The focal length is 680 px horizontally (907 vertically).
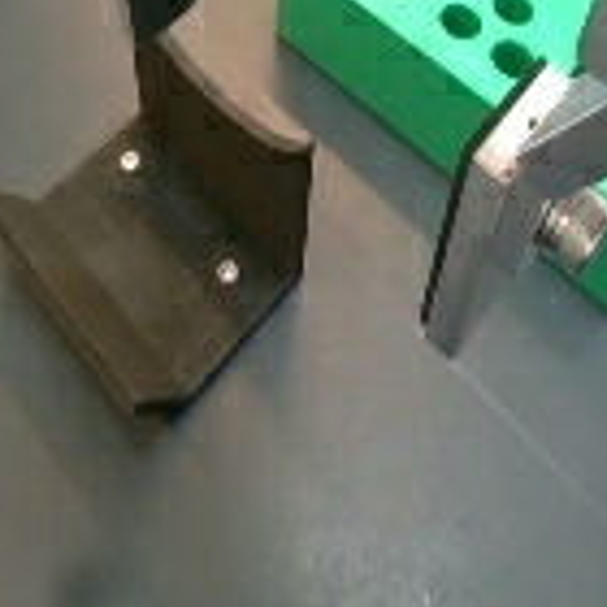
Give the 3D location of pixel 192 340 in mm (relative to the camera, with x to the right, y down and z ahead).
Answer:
(-53, 13, 318)

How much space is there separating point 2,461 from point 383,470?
17.0cm

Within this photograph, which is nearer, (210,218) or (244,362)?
(244,362)

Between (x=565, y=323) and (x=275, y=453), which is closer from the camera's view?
(x=275, y=453)

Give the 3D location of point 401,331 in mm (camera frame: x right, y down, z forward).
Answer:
(47, 10, 336)

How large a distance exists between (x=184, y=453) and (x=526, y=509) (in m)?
0.151

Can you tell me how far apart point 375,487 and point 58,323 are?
0.531ft

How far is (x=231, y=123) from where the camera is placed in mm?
310

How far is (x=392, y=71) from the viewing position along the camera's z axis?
36.9 centimetres

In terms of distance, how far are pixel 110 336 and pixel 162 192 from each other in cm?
7.7

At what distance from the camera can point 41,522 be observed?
28.5 cm

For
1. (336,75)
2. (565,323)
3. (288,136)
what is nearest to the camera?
(288,136)

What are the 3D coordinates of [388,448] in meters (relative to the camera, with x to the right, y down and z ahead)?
(0.038, 0.049, 0.311)

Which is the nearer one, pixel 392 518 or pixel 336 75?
pixel 392 518

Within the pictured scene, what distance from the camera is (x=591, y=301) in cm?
35.1

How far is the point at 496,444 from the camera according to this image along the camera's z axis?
1.033 ft

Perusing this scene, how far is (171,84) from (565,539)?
0.241 m

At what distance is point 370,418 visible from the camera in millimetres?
316

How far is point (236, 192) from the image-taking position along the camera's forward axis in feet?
1.099

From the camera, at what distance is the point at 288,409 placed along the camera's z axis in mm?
315

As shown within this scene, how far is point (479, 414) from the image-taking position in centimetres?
32.1

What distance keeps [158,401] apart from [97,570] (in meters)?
0.058

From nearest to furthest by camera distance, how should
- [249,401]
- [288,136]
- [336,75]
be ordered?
[288,136] < [249,401] < [336,75]
